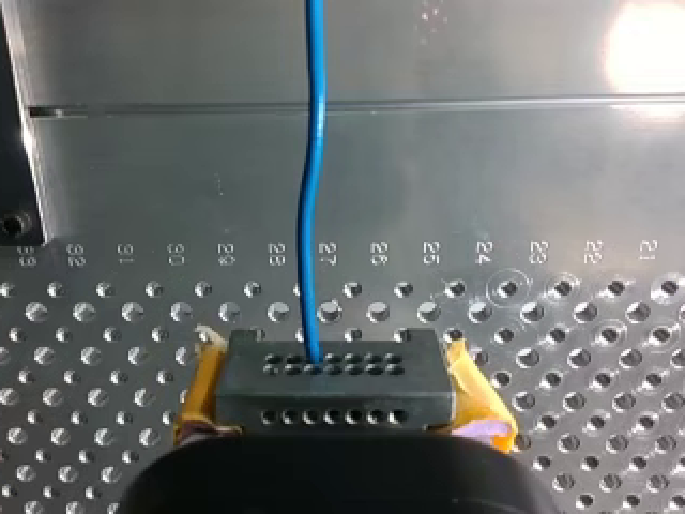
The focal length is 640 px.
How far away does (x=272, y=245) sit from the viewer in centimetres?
24.9

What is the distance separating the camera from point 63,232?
0.250 meters

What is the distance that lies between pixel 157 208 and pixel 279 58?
0.073 m

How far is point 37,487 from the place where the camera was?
0.291m

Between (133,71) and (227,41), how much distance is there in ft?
0.117

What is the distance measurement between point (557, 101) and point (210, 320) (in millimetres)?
154

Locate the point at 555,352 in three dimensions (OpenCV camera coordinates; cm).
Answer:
(8.5, 3.8, 26.1)

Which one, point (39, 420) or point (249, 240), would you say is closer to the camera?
point (249, 240)

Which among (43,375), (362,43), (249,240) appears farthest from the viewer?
(43,375)

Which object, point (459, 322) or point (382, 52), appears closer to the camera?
point (382, 52)

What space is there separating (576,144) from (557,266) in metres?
0.046

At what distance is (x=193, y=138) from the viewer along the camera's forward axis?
0.775 feet

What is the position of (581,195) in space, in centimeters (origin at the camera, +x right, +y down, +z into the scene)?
(8.7, -2.2, 24.0)

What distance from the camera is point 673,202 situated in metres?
0.240

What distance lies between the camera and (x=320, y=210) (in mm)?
244

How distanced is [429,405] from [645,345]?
18.7 centimetres

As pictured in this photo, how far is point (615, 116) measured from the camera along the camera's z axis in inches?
9.06

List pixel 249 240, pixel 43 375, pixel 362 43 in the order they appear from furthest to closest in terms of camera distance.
pixel 43 375
pixel 249 240
pixel 362 43

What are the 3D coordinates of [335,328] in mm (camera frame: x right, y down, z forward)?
(-3, 29, 261)

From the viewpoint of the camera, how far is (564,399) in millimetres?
268

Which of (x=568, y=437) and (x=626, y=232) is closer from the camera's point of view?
(x=626, y=232)

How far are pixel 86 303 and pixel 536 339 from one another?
0.182 meters

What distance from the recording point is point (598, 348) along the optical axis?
26.0 cm
